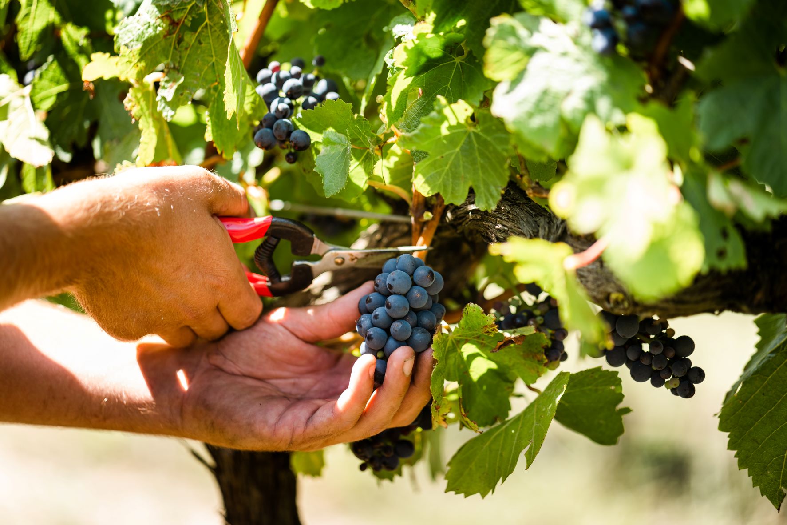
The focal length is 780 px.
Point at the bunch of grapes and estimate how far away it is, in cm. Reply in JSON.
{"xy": [401, 310], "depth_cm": 44.4}
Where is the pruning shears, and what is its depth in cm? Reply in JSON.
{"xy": [301, 248], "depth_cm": 51.5}
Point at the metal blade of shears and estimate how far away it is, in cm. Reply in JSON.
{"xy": [358, 257], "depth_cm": 52.2}
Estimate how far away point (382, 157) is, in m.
0.475
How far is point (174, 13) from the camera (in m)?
0.482
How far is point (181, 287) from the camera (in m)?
0.472
